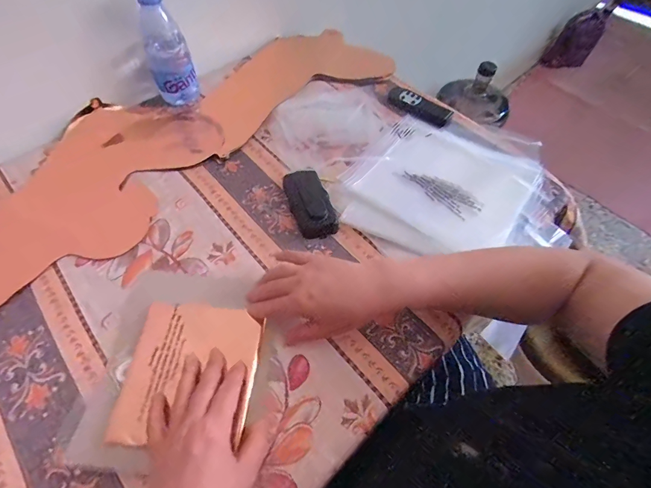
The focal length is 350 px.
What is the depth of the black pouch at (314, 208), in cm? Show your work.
Opposite edges: (295, 171), (326, 237)
Actual span across the view ≈ 9.9 cm
Span in the image = √((326 - 295)² + (237 - 171)²) = 73 px
Depth = focal length × actual span / span in the image = 350 × 9.9 / 73 = 47.5 cm
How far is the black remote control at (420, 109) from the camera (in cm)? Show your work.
Opposite edges: (388, 91), (450, 122)
Actual span across the view ≈ 11.8 cm
Span in the image = √((450 - 388)² + (122 - 91)²) = 69 px
Depth = focal length × actual span / span in the image = 350 × 11.8 / 69 = 59.9 cm
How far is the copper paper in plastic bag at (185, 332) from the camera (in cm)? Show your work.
Opposite edges: (145, 272), (145, 472)
Actual span across the view ≈ 20.8 cm
Span in the image = 472 - 272 = 200 px
Depth = focal length × actual span / span in the image = 350 × 20.8 / 200 = 36.4 cm
